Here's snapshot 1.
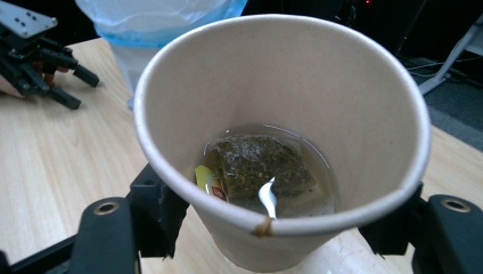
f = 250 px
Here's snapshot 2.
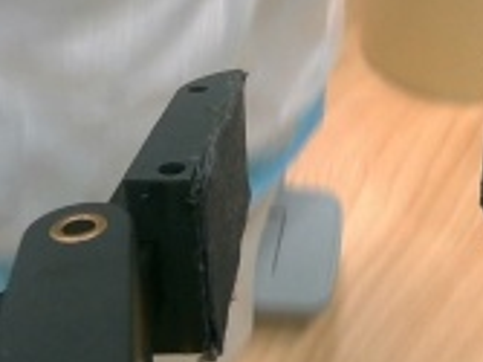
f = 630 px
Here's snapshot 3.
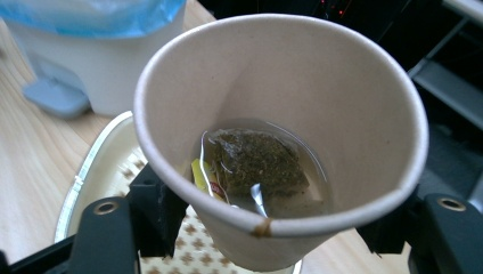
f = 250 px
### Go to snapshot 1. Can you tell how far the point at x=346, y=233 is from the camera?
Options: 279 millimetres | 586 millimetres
279 millimetres

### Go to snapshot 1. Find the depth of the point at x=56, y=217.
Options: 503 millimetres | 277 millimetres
277 millimetres

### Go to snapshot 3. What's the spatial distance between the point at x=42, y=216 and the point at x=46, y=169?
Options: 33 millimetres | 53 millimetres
53 millimetres

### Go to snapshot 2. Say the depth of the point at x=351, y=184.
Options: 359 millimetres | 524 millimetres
359 millimetres

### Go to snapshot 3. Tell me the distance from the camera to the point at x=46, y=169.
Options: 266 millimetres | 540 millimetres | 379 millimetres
266 millimetres

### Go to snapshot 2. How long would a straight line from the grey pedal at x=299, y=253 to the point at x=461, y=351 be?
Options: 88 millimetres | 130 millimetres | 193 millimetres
88 millimetres

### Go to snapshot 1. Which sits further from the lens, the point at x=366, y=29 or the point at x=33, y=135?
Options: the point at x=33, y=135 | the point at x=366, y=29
the point at x=366, y=29

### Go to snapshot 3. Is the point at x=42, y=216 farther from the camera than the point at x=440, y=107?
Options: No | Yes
No

